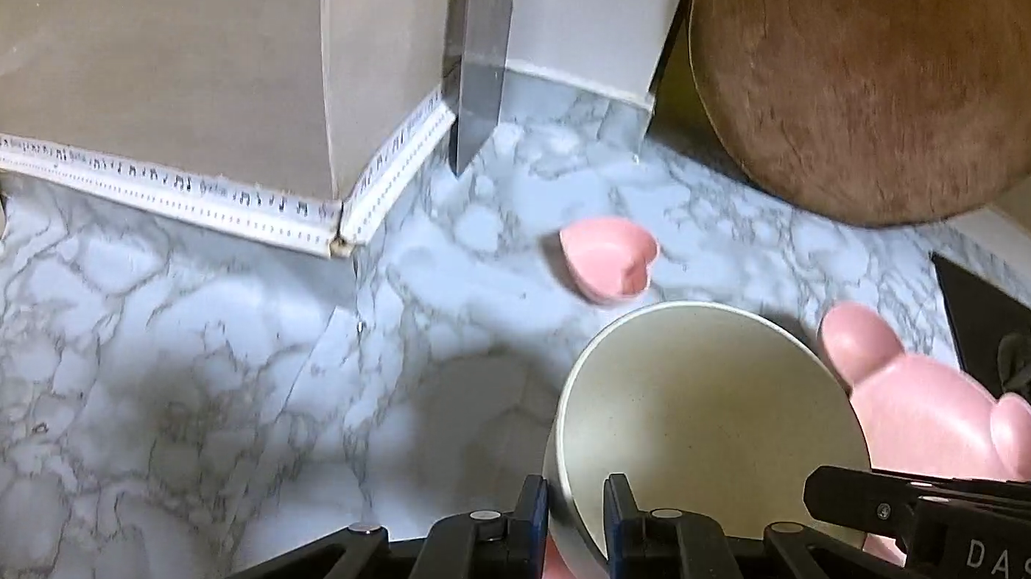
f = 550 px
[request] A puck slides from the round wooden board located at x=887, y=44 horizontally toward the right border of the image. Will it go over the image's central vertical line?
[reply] no
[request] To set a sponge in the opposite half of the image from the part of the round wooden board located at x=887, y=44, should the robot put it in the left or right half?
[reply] left
